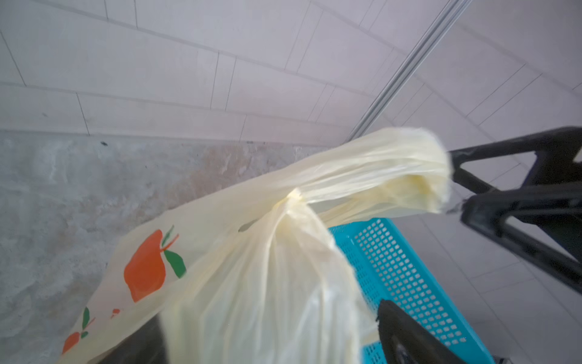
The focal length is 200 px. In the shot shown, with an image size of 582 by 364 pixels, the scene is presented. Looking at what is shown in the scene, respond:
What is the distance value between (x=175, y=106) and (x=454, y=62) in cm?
70.2

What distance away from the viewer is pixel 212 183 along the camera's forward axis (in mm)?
420

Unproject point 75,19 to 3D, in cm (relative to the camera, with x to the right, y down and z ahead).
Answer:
(-30.2, -22.9, 29.3)

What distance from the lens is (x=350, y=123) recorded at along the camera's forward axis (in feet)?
2.294

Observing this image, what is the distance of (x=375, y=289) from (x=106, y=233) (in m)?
0.504

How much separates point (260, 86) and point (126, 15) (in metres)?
0.250

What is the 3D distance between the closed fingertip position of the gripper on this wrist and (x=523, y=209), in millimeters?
133

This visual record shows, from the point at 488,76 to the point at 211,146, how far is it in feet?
2.245

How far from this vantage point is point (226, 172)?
45.3cm

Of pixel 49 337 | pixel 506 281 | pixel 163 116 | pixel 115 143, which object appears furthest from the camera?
pixel 506 281

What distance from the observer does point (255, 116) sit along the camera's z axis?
529 mm

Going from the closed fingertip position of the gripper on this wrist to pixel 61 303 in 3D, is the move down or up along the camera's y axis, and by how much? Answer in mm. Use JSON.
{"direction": "down", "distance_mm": 78}

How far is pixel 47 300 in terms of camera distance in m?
0.239

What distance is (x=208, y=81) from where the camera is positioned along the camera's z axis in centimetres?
42.3

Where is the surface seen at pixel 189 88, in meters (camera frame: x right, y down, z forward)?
(-0.195, -0.192, 0.419)

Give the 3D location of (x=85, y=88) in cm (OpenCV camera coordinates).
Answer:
(-34.6, -16.4, 35.4)

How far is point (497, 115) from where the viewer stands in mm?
484

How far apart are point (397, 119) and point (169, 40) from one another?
2.109ft

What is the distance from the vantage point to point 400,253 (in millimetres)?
433

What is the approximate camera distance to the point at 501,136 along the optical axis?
481 millimetres

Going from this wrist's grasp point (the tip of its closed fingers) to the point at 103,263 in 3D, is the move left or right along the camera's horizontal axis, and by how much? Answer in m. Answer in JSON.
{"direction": "left", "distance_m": 0.248}

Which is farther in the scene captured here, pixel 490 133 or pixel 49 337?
pixel 490 133

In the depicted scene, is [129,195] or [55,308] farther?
[129,195]

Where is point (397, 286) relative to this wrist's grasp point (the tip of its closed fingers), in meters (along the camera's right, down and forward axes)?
(0.241, 0.145, 0.337)

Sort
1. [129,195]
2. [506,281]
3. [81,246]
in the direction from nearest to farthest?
[81,246], [129,195], [506,281]

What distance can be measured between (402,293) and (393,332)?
1.408 ft

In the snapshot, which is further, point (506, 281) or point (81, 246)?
point (506, 281)
